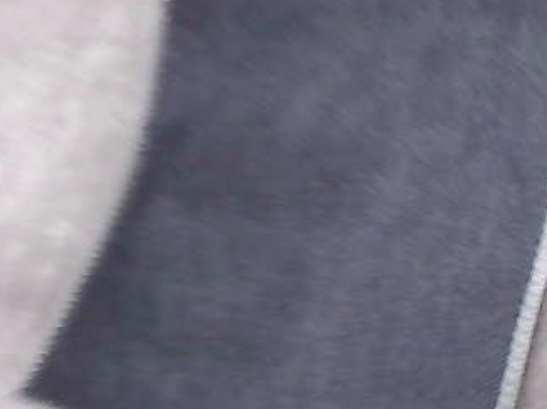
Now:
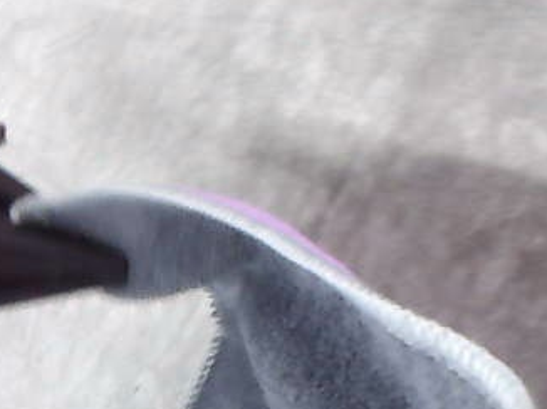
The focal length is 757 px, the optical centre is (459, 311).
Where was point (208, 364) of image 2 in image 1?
[132, 185]
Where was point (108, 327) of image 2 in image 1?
[2, 212]
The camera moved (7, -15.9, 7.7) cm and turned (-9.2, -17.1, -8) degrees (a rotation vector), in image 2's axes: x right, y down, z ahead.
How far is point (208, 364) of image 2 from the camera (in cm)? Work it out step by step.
Match in image 1: (132, 185)
Lens distortion: small
Without the rotation = (132, 185) rotated by (9.2, 17.1, 8) degrees = (395, 42)
Disparity in y = 42 − 364 = -322 px
Pixels from centre = 42 − 311 = -269 px
Depth = (focal length × move down − pixels from centre × move ahead) ÷ disparity = (757 × (-15.9) − (-269) × 7.7) ÷ (-322) = (-12036.3 − (-2071.3)) ÷ (-322) = -9965 ÷ (-322) = 30.9 cm
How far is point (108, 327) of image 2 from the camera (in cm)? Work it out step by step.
Match in image 1: (2, 212)
Lens distortion: small
Without the rotation = (2, 212) rotated by (9.2, 17.1, 8) degrees = (283, 60)
Disparity in y = 60 − 327 = -267 px
Pixels from centre = 60 − 311 = -251 px
Depth = (focal length × move down − pixels from centre × move ahead) ÷ disparity = (757 × (-15.9) − (-251) × 7.7) ÷ (-267) = (-12036.3 − (-1932.7)) ÷ (-267) = -10103.6 ÷ (-267) = 37.8 cm
